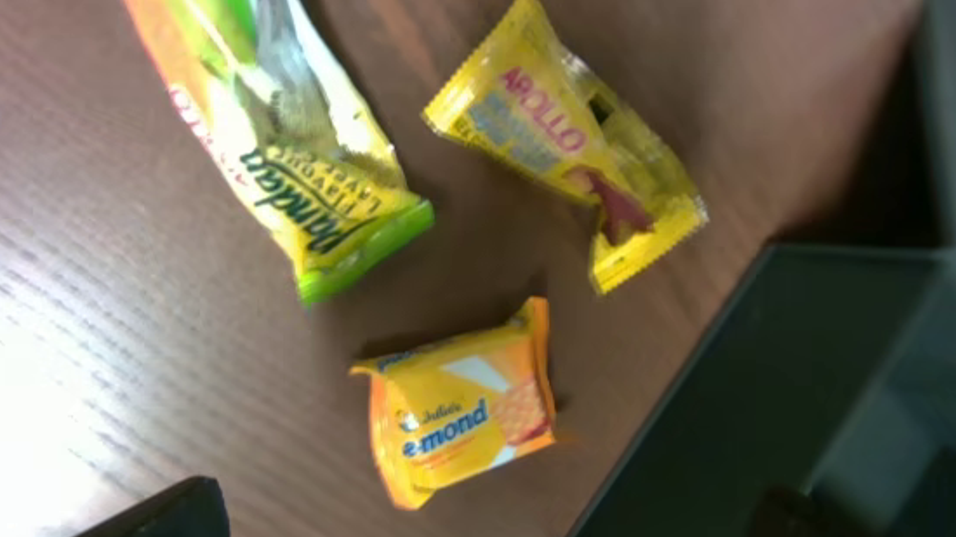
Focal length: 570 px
- If you convert top-origin pixel y to y-up coordinates using y' = height - y, which has the smaller y', the yellow packet @ (461, 390) or the green packet @ (272, 106)?
1. the green packet
2. the yellow packet
- 2
- If a robot misplaced the green packet @ (272, 106) onto the yellow packet @ (461, 390)'s location, which direction in the image fixes it, left or right?
1. right
2. left
- 2
- When shrinking the frame from the right edge only, which survives the crop longest, the green packet @ (272, 106) or the yellow packet @ (461, 390)?
1. the yellow packet
2. the green packet
- 2
